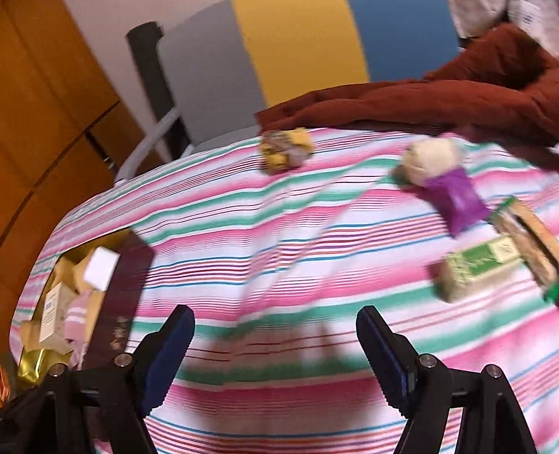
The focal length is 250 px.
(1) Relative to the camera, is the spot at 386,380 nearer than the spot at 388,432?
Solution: Yes
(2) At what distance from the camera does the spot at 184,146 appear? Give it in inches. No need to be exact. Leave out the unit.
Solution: 42
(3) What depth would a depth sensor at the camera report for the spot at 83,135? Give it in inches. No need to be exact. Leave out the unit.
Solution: 35
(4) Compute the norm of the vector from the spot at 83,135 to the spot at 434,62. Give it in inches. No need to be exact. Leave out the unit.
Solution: 59
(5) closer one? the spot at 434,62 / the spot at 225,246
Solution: spot at 225,246
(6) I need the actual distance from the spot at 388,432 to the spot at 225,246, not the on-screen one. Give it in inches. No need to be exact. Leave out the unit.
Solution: 9
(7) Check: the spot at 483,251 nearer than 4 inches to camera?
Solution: No
